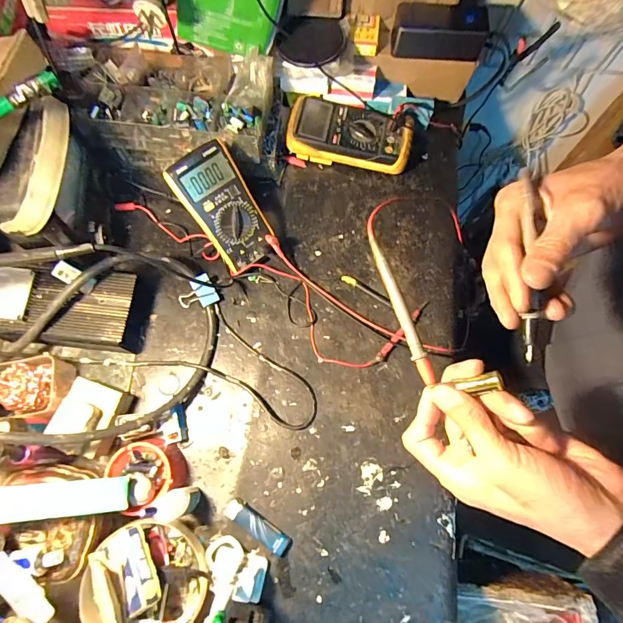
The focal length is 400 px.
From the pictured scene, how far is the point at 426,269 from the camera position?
0.589m

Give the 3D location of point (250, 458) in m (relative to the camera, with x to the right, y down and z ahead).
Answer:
(-0.078, 0.188, 0.507)

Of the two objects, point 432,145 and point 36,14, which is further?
point 432,145

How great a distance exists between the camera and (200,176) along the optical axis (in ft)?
1.675

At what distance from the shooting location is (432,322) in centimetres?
56.6

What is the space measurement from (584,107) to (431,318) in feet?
2.024

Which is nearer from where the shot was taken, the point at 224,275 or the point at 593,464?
the point at 593,464

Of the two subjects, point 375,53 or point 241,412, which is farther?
point 375,53

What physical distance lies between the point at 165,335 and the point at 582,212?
1.614 ft

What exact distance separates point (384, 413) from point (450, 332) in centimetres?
14.7

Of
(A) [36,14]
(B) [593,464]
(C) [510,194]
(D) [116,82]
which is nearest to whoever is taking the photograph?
(B) [593,464]

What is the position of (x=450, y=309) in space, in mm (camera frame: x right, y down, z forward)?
(195, -3, 576)

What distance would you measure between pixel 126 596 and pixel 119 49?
2.452ft

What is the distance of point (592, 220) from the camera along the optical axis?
26.6 cm

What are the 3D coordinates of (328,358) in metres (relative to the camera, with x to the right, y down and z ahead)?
(0.022, 0.065, 0.551)

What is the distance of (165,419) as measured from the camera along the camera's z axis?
0.506 meters

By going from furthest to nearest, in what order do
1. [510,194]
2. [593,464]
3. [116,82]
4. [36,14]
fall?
[116,82], [36,14], [510,194], [593,464]

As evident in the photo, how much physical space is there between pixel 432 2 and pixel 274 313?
500mm

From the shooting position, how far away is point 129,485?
0.447 metres

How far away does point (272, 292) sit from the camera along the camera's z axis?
0.578 meters

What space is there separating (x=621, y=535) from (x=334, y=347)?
358 mm

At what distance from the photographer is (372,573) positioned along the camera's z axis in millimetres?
468

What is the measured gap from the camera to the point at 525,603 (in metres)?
0.521
